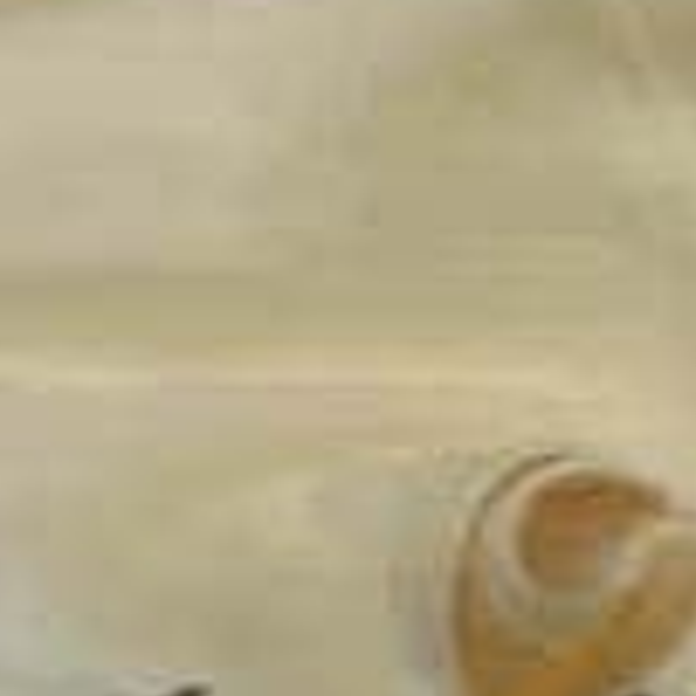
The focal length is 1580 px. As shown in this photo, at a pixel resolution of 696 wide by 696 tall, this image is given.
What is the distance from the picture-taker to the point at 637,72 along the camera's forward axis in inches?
7.96

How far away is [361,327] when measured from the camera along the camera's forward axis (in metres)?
0.24

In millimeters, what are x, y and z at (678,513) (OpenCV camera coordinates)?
(47, 23, 222)

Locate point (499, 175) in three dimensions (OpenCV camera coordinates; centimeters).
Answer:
(2.1, -2.4, 21.7)

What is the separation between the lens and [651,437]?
22.0 centimetres

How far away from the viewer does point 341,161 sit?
0.23 m

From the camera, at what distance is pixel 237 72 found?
9.06 inches

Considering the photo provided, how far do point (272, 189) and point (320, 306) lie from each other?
0.062ft

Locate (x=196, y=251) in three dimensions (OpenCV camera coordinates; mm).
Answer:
(-23, -15, 246)

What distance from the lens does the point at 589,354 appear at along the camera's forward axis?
0.724 ft

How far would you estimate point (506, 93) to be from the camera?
0.21m

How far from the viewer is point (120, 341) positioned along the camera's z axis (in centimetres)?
26.0

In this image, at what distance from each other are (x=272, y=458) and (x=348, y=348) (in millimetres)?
24

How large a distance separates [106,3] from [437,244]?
0.06m

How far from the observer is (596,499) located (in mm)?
227

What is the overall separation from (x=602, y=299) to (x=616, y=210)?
0.01 meters

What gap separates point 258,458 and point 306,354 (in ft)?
0.07

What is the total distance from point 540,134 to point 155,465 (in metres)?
0.09
